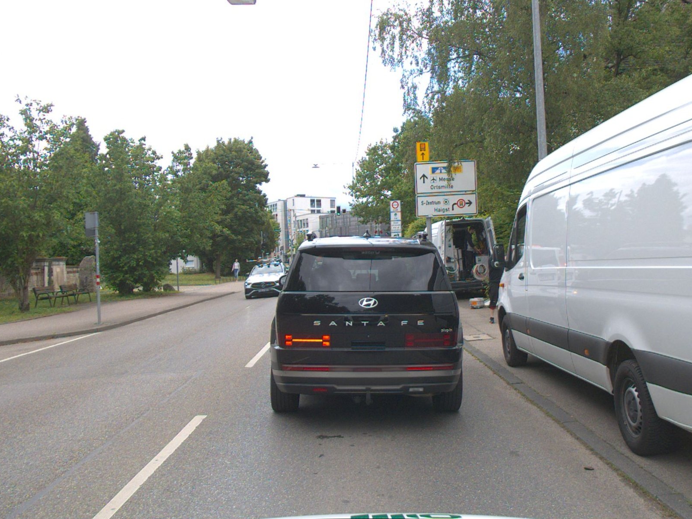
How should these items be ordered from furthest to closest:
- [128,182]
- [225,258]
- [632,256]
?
1. [225,258]
2. [128,182]
3. [632,256]

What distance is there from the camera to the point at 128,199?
3100 cm

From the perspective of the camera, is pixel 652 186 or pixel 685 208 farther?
pixel 652 186

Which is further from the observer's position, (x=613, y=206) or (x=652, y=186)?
(x=613, y=206)

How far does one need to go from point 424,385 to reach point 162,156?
29.2m

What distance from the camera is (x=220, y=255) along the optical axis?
201 ft

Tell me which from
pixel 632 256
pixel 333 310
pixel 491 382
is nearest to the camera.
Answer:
pixel 632 256

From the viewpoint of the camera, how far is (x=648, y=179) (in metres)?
5.01

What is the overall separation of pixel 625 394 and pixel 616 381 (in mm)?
222

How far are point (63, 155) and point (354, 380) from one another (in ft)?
61.6

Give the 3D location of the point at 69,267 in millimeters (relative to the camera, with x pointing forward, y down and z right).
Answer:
(48877, 516, -19043)

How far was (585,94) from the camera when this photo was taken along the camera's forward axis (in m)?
18.6

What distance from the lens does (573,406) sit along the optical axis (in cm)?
695

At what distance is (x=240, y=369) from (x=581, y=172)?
543 cm

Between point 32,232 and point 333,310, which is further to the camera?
point 32,232

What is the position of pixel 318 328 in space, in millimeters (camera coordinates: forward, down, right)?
(6065, 572, -238)

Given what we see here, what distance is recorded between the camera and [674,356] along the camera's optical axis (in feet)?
15.2

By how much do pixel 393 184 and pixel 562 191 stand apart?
52.7 m

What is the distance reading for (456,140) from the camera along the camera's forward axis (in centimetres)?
2519

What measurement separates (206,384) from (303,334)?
122 inches

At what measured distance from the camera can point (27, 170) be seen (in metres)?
21.5

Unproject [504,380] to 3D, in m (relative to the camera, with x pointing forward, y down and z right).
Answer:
(8.72, 1.45, 1.99)

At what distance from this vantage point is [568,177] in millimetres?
6937
